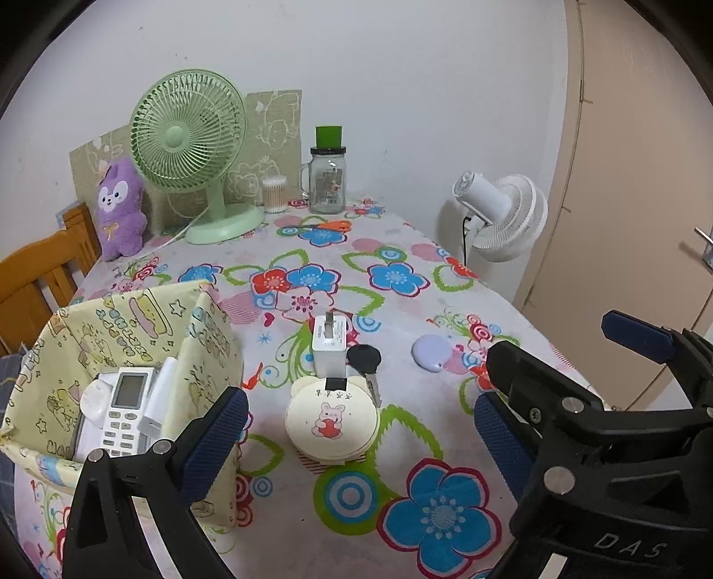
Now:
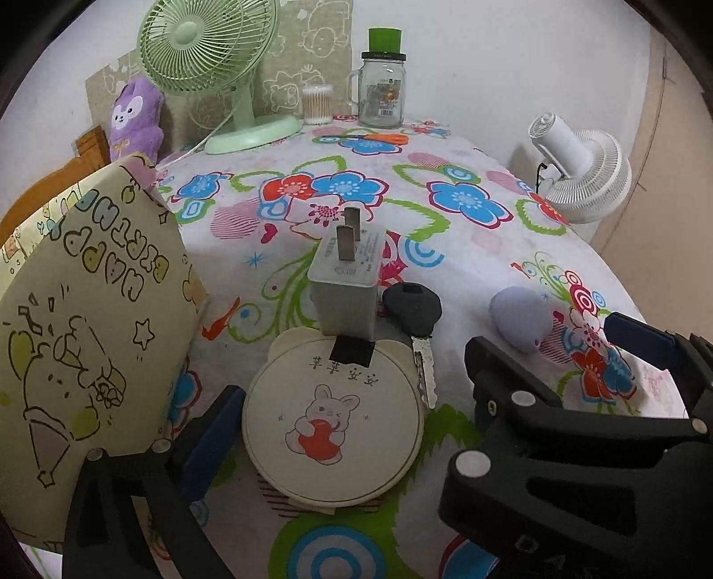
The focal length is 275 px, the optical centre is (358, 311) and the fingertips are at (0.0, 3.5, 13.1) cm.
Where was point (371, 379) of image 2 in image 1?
[348, 396]
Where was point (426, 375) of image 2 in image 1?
[375, 391]
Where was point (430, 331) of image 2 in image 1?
[375, 369]
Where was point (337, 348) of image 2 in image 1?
[327, 383]
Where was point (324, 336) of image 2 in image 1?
[319, 379]
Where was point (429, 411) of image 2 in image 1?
[381, 408]
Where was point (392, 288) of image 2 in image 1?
[352, 348]
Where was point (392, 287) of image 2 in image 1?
[352, 347]
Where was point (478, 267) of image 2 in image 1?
[404, 326]
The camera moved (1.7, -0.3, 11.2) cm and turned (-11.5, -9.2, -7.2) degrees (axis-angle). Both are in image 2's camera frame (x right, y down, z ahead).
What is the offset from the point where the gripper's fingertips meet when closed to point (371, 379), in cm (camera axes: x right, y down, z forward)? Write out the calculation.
In image 1: (348, 396)
Lens distortion: too large to triangulate
Estimated depth ≈ 11.2 cm
Right of the camera = (x - centre x) × depth / focal length = (371 - 358) × 11.2 / 275 = 0.5 cm
Down from the camera = (y - centre y) × depth / focal length = (379 - 311) × 11.2 / 275 = 2.8 cm
From the fingertips = (right, down, depth) - fingertips = (0.5, 2.8, 11.2) - (0.0, 3.5, 13.1) = (0.5, -0.7, -1.9) cm
Between the fingers? maybe
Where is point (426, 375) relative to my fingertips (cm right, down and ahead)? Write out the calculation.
In image 1: (375, 391)
Lens distortion: small
Without the rotation = (375, 391) rotated by (11.5, 9.2, 7.2) degrees = (412, 339)
Disparity in y = 339 - 375 = -36 px
Pixels from centre = 339 - 311 = 28 px
Depth = (focal length × move down - pixels from centre × move ahead) / disparity = (275 × (-0.3) - 28 × 11.2) / (-36) = (-82.5 - 313.6) / (-36) = -396.1 / (-36) = 11.0 cm
Right of the camera ≈ 2.8 cm
Down from the camera ≈ 2.7 cm
From the fingertips = (right, down, depth) - fingertips = (2.8, 2.7, 11.0) - (0.0, 3.5, 13.1) = (2.8, -0.8, -2.1) cm
Between the fingers? maybe
